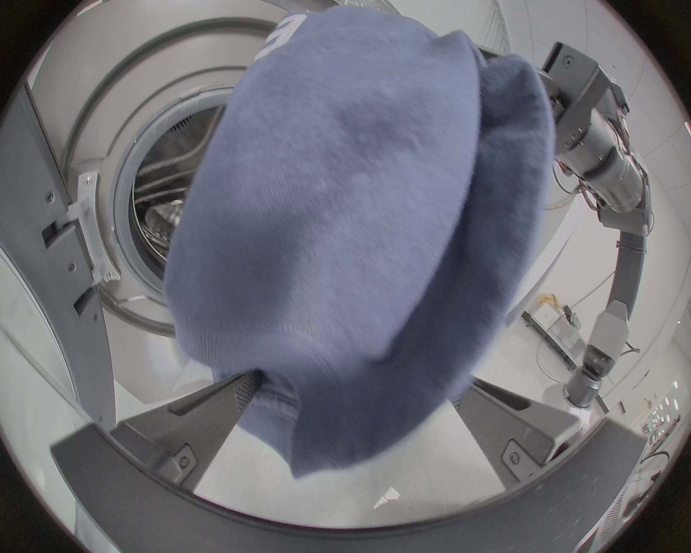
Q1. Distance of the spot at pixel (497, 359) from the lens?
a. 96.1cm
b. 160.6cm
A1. a. 96.1cm

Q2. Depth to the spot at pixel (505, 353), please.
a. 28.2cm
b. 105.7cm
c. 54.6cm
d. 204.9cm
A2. b. 105.7cm

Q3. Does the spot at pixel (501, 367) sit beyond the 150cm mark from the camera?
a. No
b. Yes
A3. a. No

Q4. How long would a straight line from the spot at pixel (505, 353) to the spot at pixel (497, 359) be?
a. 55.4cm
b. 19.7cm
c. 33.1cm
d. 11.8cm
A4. b. 19.7cm

